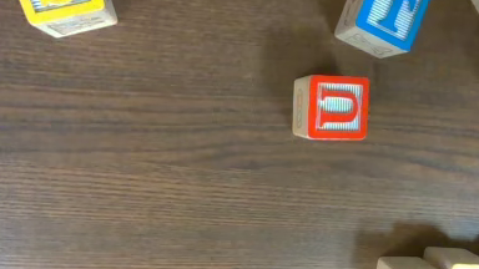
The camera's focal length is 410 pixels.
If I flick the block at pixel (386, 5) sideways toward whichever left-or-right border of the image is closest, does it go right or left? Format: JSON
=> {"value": "right"}
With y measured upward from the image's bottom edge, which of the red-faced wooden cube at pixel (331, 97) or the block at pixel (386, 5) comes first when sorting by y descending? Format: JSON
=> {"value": "the block"}
